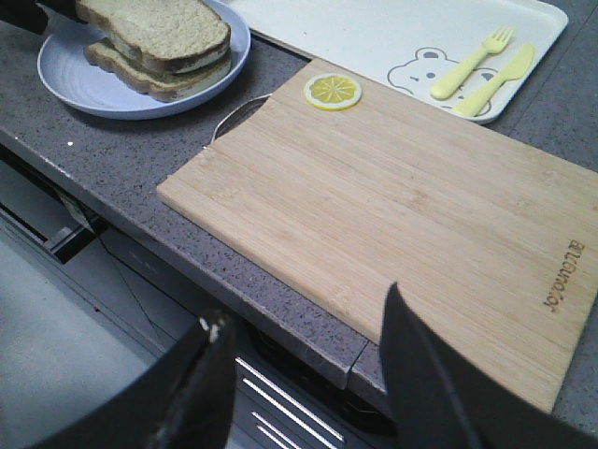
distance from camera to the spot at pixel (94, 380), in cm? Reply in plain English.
The spot at pixel (94, 380) appears at a camera distance of 111.7 centimeters.

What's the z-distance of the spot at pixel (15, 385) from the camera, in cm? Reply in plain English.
Relative to the camera, the spot at pixel (15, 385) sits at a depth of 111.5 centimeters.

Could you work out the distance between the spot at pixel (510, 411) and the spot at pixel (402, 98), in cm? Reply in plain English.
Measured point to point, the spot at pixel (510, 411) and the spot at pixel (402, 98) are 42.3 centimeters apart.

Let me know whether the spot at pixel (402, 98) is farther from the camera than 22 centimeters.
yes

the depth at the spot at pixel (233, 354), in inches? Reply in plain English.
Along the camera's viewing axis, the spot at pixel (233, 354) is 3.9 inches out.

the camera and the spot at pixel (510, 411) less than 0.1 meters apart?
yes

